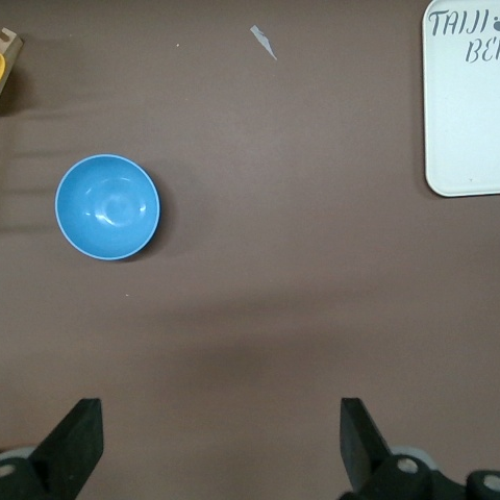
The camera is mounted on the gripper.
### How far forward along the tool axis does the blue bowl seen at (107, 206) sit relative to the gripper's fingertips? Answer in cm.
39.5

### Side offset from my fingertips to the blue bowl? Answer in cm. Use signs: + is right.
-18.2

